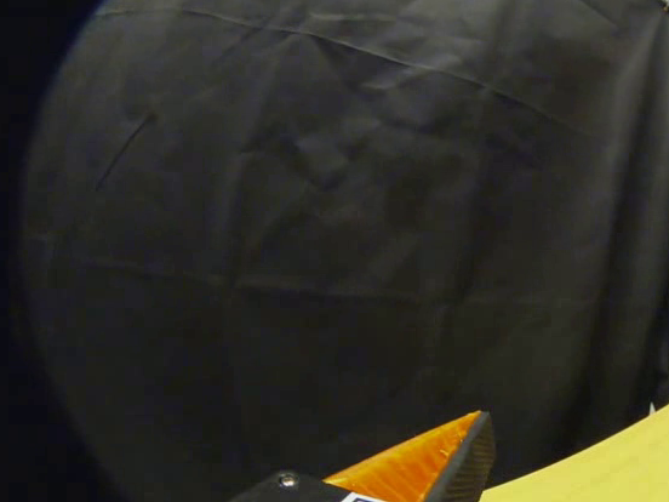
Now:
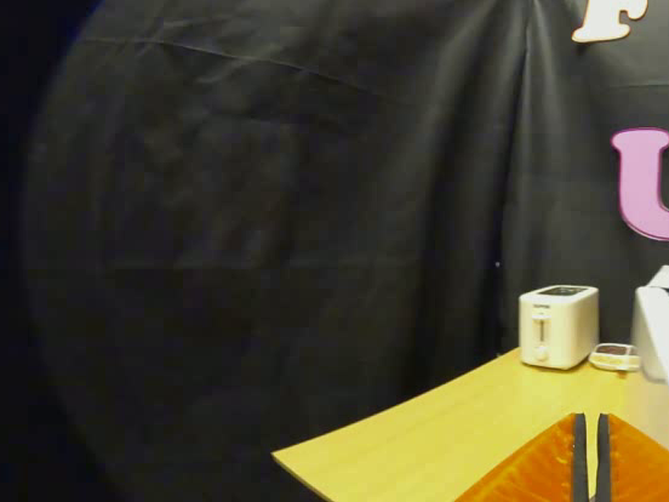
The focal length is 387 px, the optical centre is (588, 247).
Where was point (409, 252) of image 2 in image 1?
[589, 294]
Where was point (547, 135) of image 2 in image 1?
out of view
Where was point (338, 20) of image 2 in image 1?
[512, 38]
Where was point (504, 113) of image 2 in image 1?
out of view
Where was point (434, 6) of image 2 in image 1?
[604, 33]
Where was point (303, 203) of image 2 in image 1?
[483, 233]
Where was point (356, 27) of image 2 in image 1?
[532, 48]
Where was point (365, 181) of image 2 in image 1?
[550, 215]
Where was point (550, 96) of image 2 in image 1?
out of view
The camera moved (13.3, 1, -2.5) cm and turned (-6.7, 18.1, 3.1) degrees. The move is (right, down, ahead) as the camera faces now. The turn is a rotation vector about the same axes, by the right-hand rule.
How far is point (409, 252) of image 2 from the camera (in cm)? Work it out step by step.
In image 1: (589, 294)
Lens distortion: too large to triangulate
Estimated depth ≈ 69.1 cm
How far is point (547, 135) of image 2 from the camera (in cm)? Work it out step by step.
In image 1: out of view, so can't triangulate
Estimated depth ≈ 98.7 cm
